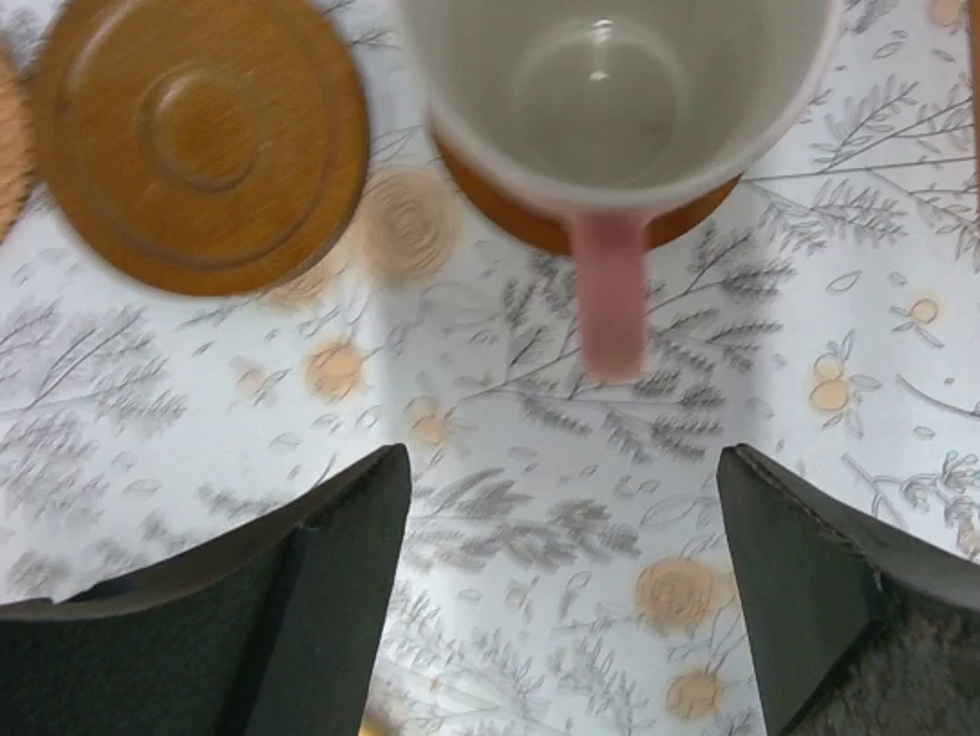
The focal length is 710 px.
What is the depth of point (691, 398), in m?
0.243
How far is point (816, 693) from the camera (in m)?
0.093
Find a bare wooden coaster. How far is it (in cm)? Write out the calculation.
Pixel: (199, 120)
Edges: (32, 139), (365, 104)
Span in the image = √((365 − 32)² + (139 − 104)²) = 335 px
Physical span ≈ 10.9 cm
Distance from the camera = focal length × physical span ÷ span in the image = 710 × 10.9 ÷ 335 = 23.1 cm
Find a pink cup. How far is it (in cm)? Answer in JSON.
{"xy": [617, 75], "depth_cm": 22.0}
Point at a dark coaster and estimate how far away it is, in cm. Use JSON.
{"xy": [525, 228], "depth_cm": 22.9}
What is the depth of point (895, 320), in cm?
23.9
